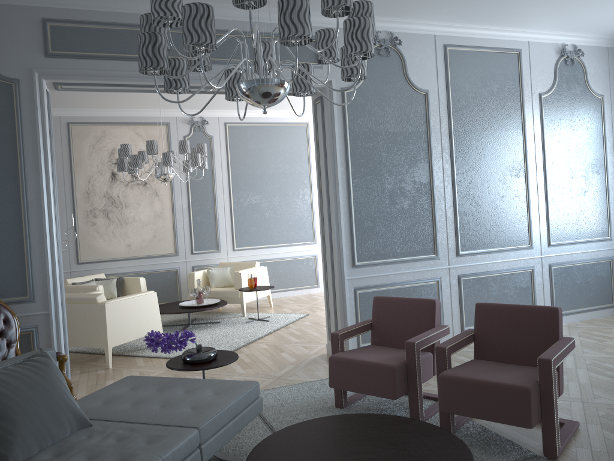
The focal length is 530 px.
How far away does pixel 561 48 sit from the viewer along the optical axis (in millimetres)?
5071

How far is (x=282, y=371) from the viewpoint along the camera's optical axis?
13.4 feet

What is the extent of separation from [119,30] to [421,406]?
10.2 ft

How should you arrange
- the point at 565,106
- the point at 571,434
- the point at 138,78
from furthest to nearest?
the point at 565,106 → the point at 138,78 → the point at 571,434

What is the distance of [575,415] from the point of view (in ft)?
9.52

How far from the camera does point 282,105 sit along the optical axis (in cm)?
749

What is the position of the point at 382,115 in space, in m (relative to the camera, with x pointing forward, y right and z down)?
(4.38, 0.62, -0.87)

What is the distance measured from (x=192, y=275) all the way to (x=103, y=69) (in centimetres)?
358

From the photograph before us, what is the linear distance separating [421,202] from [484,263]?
83 cm

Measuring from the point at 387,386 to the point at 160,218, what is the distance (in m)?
5.13

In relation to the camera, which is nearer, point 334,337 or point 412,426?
point 412,426

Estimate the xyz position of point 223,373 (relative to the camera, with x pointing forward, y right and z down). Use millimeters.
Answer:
(4149, -648, 1184)

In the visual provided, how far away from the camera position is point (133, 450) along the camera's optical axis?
1940mm

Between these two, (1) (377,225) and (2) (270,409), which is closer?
(2) (270,409)

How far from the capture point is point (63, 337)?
11.7 feet

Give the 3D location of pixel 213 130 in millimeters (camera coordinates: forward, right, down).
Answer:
(7535, -1330, -1283)

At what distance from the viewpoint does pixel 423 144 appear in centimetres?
451

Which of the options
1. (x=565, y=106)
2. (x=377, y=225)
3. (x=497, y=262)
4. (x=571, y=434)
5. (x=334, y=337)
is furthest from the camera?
(x=565, y=106)

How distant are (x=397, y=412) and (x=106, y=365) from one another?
274cm

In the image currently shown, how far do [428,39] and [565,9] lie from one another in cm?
113

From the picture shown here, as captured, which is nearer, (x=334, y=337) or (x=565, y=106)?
(x=334, y=337)

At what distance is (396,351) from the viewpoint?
3.18m

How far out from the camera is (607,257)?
5244 millimetres
